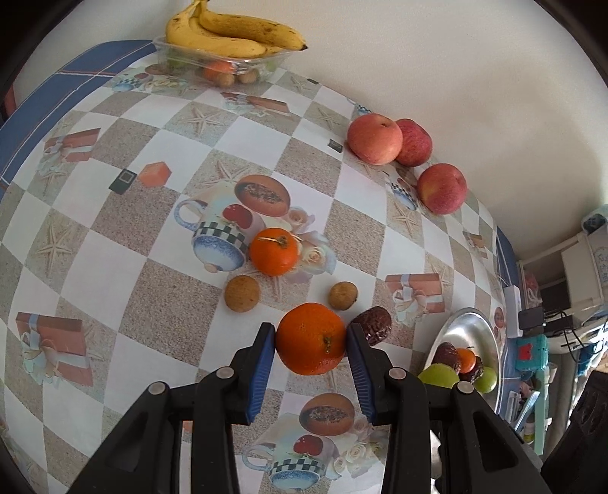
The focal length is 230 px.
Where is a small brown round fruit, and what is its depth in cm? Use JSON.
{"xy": [342, 294], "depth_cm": 18.5}
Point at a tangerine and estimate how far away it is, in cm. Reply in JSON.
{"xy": [311, 335], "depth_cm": 10.8}
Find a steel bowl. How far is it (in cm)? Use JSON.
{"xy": [467, 328], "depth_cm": 25.8}
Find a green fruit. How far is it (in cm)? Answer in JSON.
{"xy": [437, 374], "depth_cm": 13.5}
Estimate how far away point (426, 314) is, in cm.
24.4
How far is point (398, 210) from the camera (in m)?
0.268
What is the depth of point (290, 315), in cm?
11.6
